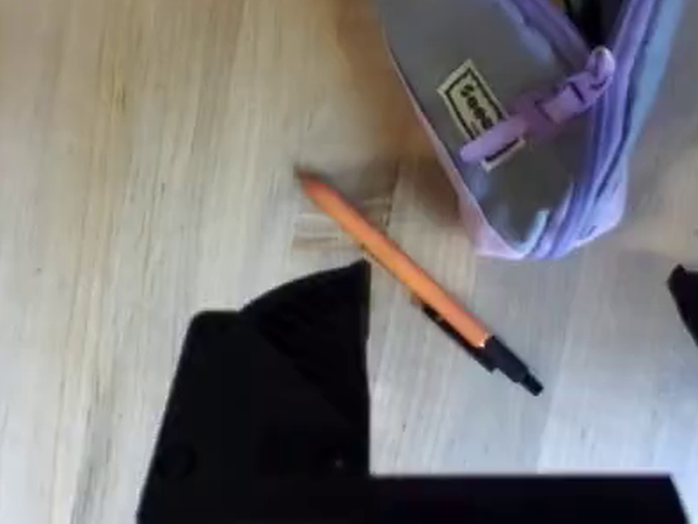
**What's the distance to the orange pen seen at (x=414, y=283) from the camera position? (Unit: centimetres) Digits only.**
30.5

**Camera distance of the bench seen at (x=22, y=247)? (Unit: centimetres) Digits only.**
35.0

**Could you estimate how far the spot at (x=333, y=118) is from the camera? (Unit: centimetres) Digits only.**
31.5

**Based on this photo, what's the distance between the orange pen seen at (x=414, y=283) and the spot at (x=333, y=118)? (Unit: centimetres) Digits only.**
9.0

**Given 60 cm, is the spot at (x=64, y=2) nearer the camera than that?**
yes

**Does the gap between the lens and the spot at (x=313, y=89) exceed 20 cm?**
yes

